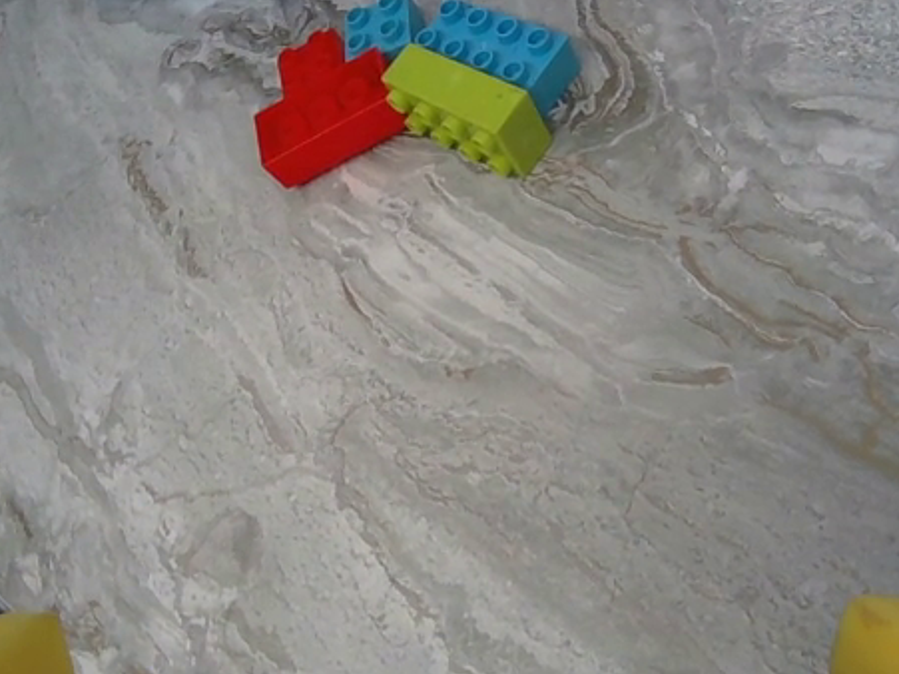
- Sweeping the loose lime green brick seen at (469, 108) closer to the loose red brick seen at (325, 110): fingers go on which side of the loose lime green brick seen at (469, 108), left or right, in the camera view?
= right
- A bar sliding in from the left side of the image would reach which one last, the loose red brick seen at (325, 110) or the loose lime green brick seen at (469, 108)?
= the loose lime green brick
